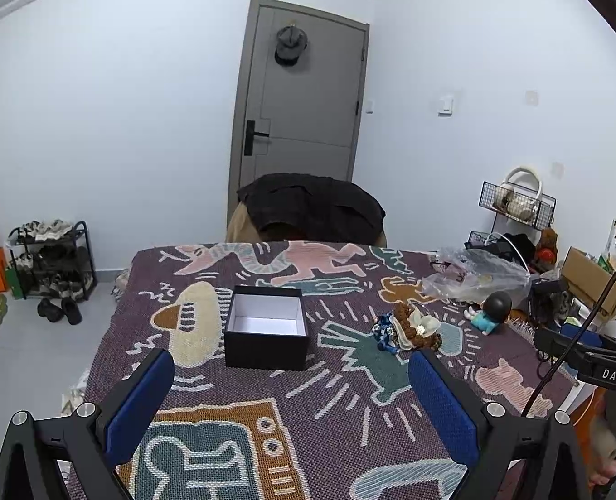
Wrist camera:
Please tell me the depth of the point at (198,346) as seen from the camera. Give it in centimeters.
35.0 centimeters.
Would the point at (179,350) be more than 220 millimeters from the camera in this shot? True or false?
True.
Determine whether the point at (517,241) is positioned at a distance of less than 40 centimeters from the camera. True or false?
False.
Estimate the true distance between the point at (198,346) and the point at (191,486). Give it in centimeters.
20.6 centimeters.
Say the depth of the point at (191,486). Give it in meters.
0.167 meters.
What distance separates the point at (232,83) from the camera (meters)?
1.498 meters.
